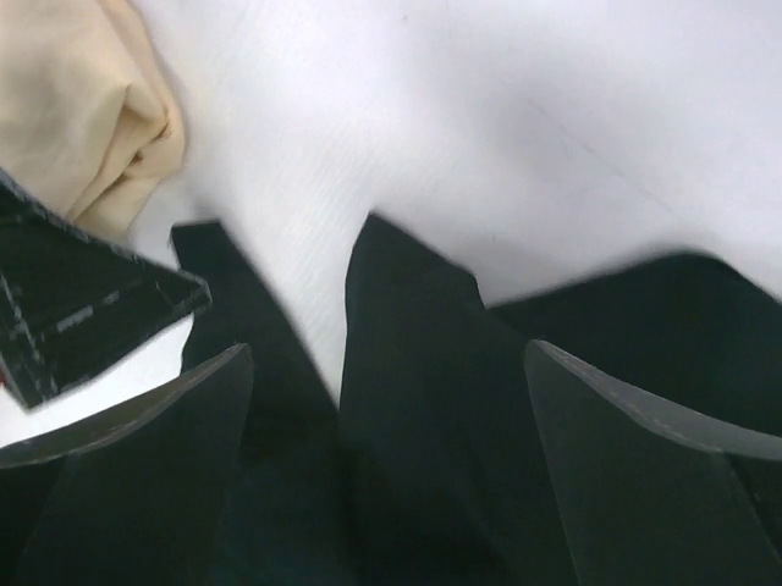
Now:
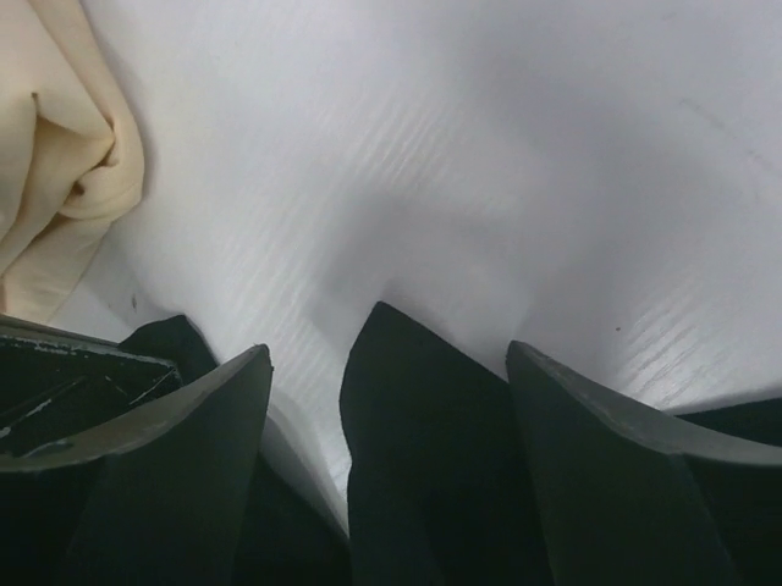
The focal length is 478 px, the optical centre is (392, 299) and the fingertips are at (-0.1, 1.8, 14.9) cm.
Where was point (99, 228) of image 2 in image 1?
[150, 185]
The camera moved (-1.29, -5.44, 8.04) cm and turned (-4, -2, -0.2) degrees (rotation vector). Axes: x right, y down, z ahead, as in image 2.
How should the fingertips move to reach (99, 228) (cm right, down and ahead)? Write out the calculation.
Same point in image 1: (150, 185)
Lens distortion: small
Without the rotation = (150, 185) rotated by (4, 2, 0.2) degrees = (167, 151)
Parallax in y = 151 − 228 = -77 px
Pixels from centre = 151 − 299 = -148 px
Depth = (focal length × move down − pixels from centre × move ahead) / parallax = (478 × (-5.44) − (-148) × 8.04) / (-77) = (-2600.32 − (-1189.92)) / (-77) = -1410.4 / (-77) = 18.3 cm
Right of the camera = (x − centre x) × depth / focal length = (99 − 392) × 18.3 / 478 = -11.2 cm
Down from the camera = (y − centre y) × depth / focal length = (228 − 299) × 18.3 / 478 = -2.7 cm
From the fingertips = (right, down, depth) − fingertips = (-11.2, -2.7, 18.3) − (-0.1, 1.8, 14.9) = (-11.1, -4.5, 3.4) cm
Between the fingers? no
